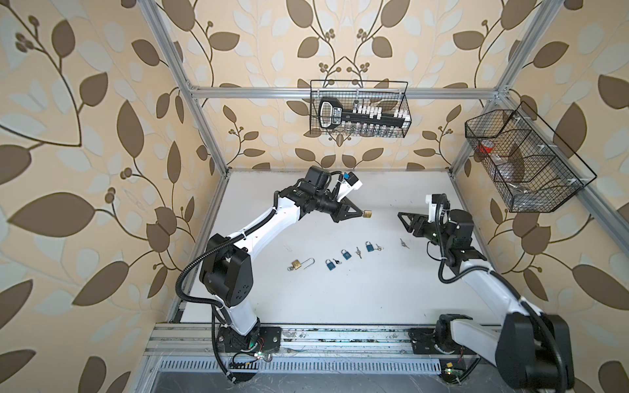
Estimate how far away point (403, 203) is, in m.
1.099
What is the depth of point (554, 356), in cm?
37.4
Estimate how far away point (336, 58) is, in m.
0.856
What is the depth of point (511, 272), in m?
0.888
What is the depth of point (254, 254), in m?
0.494
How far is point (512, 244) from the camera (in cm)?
88.5
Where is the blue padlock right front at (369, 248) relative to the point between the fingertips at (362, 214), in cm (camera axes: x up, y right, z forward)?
-14.7, 5.7, 18.6
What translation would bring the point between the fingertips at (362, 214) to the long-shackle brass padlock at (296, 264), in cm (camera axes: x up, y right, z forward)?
-20.0, -22.6, 14.0
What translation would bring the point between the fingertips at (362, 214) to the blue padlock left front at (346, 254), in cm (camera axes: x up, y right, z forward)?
-16.9, -3.6, 16.6
